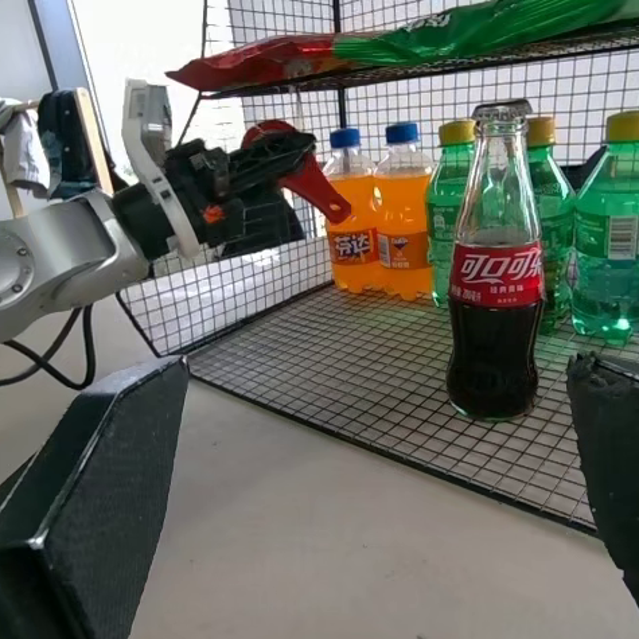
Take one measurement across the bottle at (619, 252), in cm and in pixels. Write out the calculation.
Actual span ≈ 15.6 cm
Opposite edges: (610, 342), (634, 111)
Span in the image = √((634 − 610)² + (342 − 111)²) = 232 px
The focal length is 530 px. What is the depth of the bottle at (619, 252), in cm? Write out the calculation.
Distance from the camera = focal length × actual span ÷ span in the image = 530 × 15.6 ÷ 232 = 35.6 cm
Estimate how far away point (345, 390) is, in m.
0.378
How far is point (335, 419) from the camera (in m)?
0.347
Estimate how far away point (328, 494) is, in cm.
28.2
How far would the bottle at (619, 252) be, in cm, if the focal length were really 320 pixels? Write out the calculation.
Distance from the camera = focal length × actual span ÷ span in the image = 320 × 15.6 ÷ 232 = 21.5 cm
